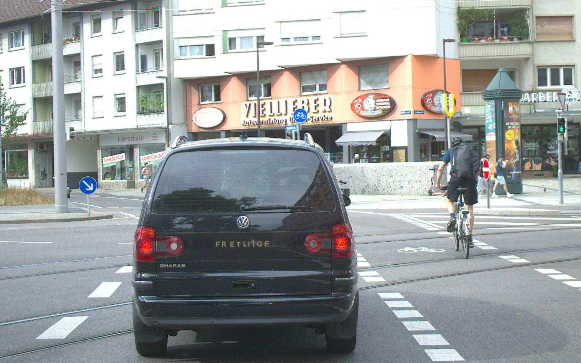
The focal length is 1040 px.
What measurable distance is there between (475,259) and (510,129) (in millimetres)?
28927

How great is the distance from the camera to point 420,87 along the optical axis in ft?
179

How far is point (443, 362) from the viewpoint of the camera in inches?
318

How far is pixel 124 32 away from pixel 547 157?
2958cm

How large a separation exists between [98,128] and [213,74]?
40.3ft

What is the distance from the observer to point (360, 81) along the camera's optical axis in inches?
2260

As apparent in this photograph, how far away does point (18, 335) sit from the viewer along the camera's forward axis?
946 cm

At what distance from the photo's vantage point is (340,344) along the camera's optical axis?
761 cm

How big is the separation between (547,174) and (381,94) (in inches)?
427

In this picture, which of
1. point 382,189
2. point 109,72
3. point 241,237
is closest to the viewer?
point 241,237

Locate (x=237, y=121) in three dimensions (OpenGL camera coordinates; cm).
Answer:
(-320, 346, -6454)

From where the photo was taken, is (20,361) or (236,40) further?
(236,40)

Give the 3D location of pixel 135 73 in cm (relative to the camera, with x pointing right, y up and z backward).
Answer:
(-1027, 697, -6950)

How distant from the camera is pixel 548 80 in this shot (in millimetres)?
58595

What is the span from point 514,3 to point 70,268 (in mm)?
45892

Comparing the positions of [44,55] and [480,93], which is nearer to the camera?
[480,93]

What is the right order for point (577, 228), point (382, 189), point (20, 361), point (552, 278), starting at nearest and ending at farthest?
point (20, 361) → point (552, 278) → point (577, 228) → point (382, 189)

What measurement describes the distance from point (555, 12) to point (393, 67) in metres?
10.3

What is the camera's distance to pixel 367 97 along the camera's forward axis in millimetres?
56893

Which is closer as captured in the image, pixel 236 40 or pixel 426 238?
pixel 426 238

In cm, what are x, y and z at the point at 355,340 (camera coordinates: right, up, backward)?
(49, -119, -763)

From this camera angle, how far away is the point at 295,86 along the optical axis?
2403 inches

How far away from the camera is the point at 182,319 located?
716cm
